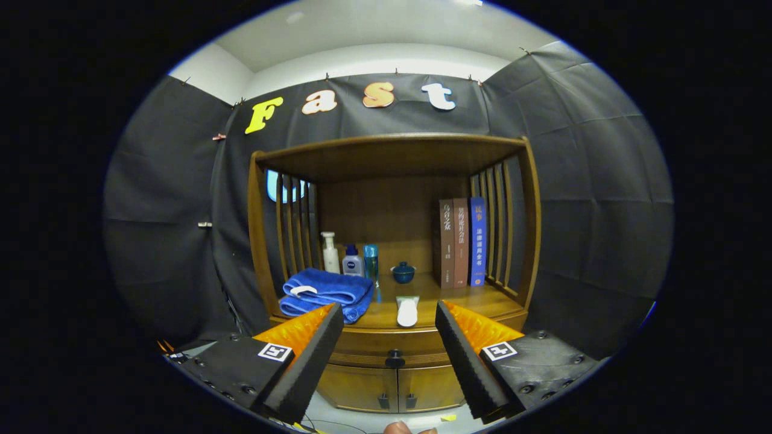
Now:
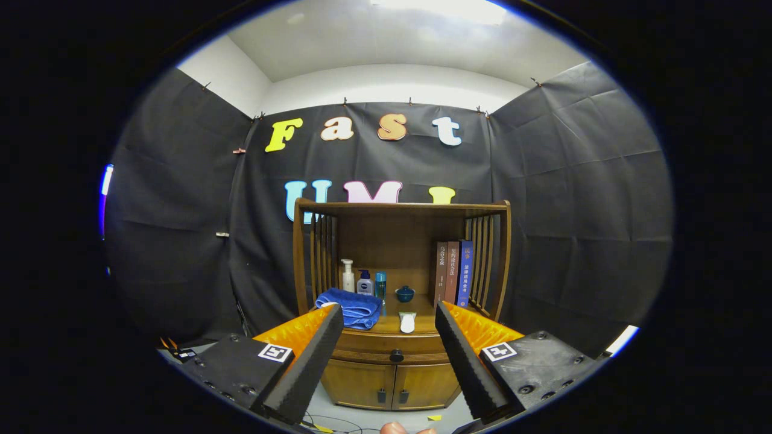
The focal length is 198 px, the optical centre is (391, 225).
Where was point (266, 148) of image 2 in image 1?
[246, 130]
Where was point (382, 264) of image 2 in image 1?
[374, 237]
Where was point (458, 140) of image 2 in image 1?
[452, 104]
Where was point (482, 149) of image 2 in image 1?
[478, 113]
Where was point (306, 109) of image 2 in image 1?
[287, 88]
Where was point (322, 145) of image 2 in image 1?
[304, 119]
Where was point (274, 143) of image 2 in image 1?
[254, 124]
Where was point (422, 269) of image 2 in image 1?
[423, 240]
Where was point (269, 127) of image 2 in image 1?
[250, 110]
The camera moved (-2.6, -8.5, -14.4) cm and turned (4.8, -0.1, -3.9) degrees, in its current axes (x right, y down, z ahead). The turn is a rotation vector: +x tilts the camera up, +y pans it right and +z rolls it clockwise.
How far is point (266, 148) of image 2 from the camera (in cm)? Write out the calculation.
Same point in image 1: (246, 130)
Lens distortion: too large to triangulate
Depth ≈ 114.8 cm
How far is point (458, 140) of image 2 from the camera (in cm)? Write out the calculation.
Same point in image 1: (452, 104)
Lens distortion: too large to triangulate
Depth ≈ 121.0 cm
